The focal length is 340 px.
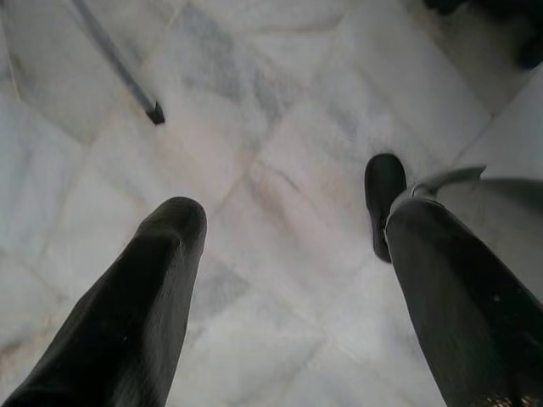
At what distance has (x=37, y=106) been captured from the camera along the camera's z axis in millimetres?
631

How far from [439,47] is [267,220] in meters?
0.408

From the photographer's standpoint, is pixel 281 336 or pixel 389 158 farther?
pixel 281 336

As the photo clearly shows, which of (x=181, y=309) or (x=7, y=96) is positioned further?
(x=7, y=96)

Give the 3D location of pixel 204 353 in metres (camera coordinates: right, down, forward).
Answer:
(-0.136, 0.287, 0.663)

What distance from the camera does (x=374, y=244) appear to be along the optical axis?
23.70 inches

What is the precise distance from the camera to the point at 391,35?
565 millimetres

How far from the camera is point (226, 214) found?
0.630 metres

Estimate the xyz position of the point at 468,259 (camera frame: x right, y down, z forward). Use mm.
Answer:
(40, 11, 71)

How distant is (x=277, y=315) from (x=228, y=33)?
0.509m

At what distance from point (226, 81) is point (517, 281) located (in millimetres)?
597

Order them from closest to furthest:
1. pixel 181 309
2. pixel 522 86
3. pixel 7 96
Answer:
1. pixel 181 309
2. pixel 522 86
3. pixel 7 96

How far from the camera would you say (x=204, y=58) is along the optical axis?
1.950 ft

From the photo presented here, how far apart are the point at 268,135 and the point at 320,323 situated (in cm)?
35.5

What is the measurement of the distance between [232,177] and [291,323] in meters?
0.290

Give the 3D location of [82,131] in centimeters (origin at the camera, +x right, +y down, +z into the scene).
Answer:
(-35.8, -13.9, 63.2)

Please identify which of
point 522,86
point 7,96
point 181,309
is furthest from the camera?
point 7,96

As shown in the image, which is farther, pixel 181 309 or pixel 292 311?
pixel 292 311

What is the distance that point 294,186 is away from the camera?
0.613m

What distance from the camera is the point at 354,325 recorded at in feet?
2.050

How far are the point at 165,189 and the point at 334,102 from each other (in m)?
0.343

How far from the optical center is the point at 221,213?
2.070 feet

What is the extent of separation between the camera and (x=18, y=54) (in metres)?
0.618
